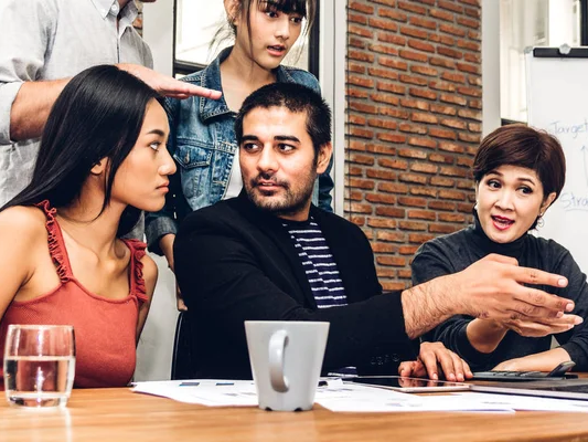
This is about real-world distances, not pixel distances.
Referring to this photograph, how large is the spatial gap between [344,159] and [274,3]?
245 cm

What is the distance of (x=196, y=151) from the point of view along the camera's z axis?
224 centimetres

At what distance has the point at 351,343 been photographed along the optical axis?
1.34 metres

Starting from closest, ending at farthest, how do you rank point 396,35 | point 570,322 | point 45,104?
point 570,322 → point 45,104 → point 396,35

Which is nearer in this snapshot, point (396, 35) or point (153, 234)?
point (153, 234)

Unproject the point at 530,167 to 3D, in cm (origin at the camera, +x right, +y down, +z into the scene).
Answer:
(69, -16, 243)

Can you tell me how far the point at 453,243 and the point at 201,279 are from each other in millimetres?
1024

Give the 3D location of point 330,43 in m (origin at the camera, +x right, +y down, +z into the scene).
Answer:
(0.21, -1.01, 4.75)

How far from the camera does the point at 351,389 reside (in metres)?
1.13

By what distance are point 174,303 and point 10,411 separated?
303 centimetres

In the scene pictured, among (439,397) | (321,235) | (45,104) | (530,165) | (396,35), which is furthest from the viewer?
(396,35)

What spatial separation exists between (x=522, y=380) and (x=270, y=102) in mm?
983

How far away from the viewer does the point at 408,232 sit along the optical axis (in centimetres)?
498

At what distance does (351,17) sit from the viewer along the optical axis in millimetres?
4810

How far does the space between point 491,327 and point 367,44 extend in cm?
324

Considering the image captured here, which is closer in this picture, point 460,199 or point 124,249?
point 124,249

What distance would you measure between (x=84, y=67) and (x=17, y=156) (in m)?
0.26

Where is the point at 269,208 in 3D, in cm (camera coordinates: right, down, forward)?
(-5, -3, 187)

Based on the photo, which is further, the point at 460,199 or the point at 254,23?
the point at 460,199

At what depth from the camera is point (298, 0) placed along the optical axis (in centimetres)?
235

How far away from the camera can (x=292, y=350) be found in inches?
34.8

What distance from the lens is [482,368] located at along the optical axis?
2078mm

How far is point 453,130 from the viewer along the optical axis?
17.2ft
